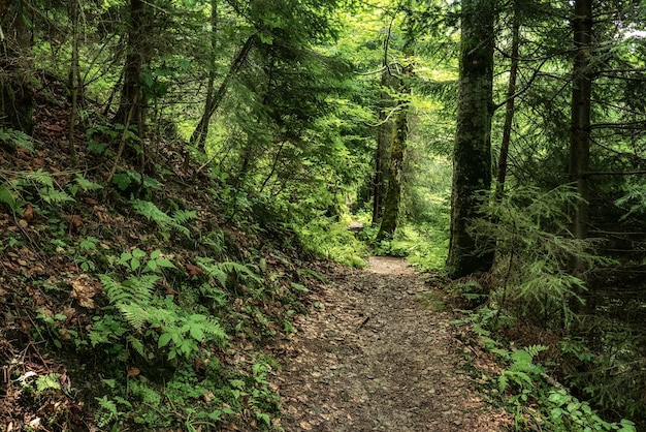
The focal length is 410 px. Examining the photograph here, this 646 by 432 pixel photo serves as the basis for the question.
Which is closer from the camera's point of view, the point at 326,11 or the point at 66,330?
the point at 66,330

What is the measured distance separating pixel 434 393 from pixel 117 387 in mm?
3871

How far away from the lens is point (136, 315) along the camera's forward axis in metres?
3.68

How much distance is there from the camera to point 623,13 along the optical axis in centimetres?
566

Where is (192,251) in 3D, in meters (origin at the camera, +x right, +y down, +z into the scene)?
(-1.96, 0.53, 6.14)

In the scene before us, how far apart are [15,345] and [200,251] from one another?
3261 mm

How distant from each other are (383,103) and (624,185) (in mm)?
13212

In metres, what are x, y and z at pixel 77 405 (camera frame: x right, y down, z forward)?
(-1.81, 1.40, 3.03)

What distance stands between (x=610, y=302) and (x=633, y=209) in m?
1.93

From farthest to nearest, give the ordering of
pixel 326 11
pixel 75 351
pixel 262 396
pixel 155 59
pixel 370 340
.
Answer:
pixel 326 11, pixel 370 340, pixel 155 59, pixel 262 396, pixel 75 351

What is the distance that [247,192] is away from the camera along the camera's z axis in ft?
30.6

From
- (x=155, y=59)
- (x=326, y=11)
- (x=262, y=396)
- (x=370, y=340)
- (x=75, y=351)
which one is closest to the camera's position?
(x=75, y=351)

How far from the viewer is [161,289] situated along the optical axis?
16.1 feet

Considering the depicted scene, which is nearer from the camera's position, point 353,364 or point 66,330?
point 66,330

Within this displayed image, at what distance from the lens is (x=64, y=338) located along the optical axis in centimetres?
343

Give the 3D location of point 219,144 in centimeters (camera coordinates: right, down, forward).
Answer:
(-237, -164, 938)

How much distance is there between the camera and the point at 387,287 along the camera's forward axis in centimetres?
999

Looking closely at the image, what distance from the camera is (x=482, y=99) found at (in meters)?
8.31

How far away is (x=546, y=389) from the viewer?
5551 mm

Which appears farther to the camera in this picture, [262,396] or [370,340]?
[370,340]

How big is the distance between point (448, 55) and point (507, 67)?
4.93ft

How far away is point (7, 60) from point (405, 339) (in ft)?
21.4

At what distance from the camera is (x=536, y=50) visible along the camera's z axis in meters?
7.71
